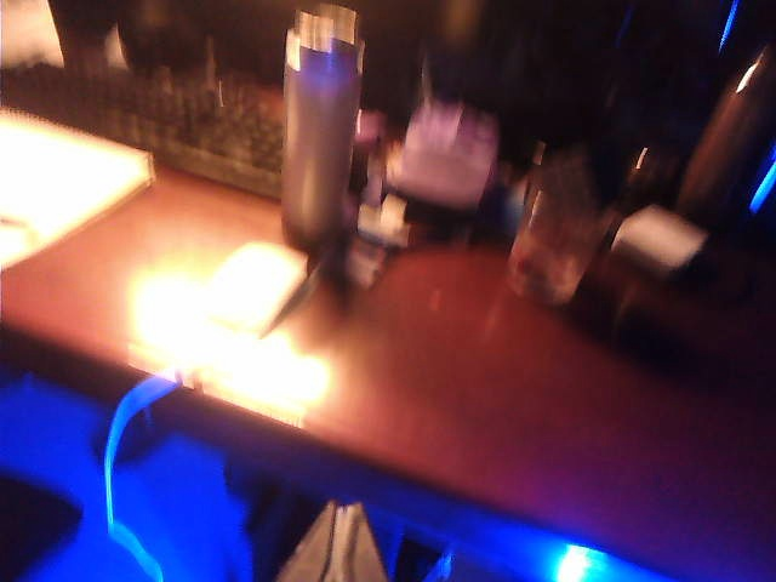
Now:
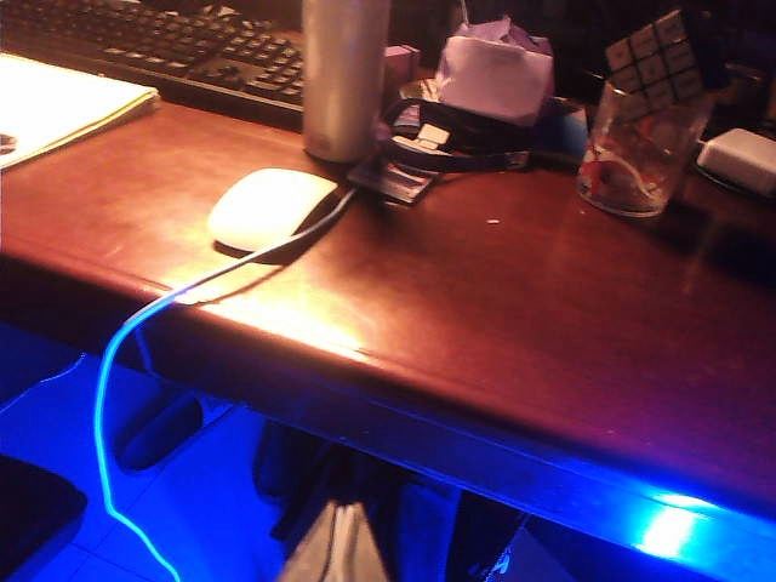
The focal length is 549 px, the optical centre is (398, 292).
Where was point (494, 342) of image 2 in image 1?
[429, 415]
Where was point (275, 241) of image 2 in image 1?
[256, 319]
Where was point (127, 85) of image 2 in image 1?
[125, 152]
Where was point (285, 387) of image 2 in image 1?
[264, 448]
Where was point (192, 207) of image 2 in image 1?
[188, 285]
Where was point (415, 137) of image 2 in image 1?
[378, 208]
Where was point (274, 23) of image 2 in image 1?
[254, 81]
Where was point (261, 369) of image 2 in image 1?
[245, 433]
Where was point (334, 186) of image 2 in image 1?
[304, 262]
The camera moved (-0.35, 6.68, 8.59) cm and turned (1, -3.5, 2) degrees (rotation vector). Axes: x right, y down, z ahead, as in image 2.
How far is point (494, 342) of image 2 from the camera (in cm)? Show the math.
Same point in image 1: (429, 415)
Lens distortion: small
Without the rotation = (429, 415) rotated by (-1, 3.5, -2) degrees = (467, 424)
Disparity in y = 424 - 342 = 82 px
Pixels from centre = 424 - 292 = 132 px
Depth = (focal length * move down - pixels from centre * move ahead) / disparity = (549 * 6.68 - 132 * 8.59) / 82 = (3667.32 - 1133.88) / 82 = 2533.44 / 82 = 30.9 cm
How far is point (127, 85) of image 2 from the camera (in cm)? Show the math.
Same point in image 1: (125, 152)
Lens distortion: small
Without the rotation = (125, 152) rotated by (-1, 3.5, -2) degrees = (162, 175)
Disparity in y = 175 - 85 = 90 px
Pixels from centre = 175 - 292 = -117 px
Depth = (focal length * move down - pixels from centre * move ahead) / disparity = (549 * 6.68 - (-117) * 8.59) / 90 = (3667.32 - (-1005.03)) / 90 = 4672.35 / 90 = 51.9 cm
